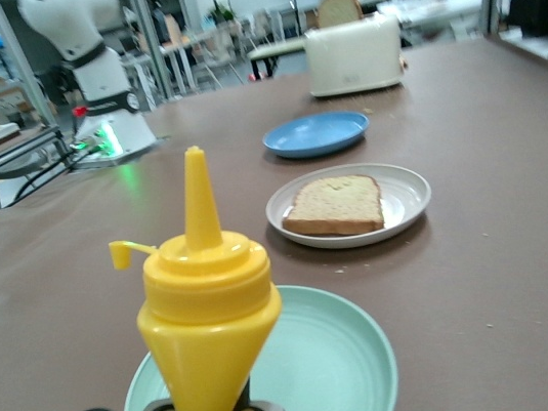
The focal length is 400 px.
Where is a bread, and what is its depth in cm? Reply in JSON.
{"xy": [332, 204], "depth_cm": 48.6}
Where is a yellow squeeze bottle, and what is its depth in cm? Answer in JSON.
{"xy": [209, 314], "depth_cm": 10.4}
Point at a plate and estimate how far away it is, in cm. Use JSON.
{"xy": [325, 363], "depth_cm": 30.7}
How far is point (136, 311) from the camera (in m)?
0.432
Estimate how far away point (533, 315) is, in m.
0.308
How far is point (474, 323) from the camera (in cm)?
31.4
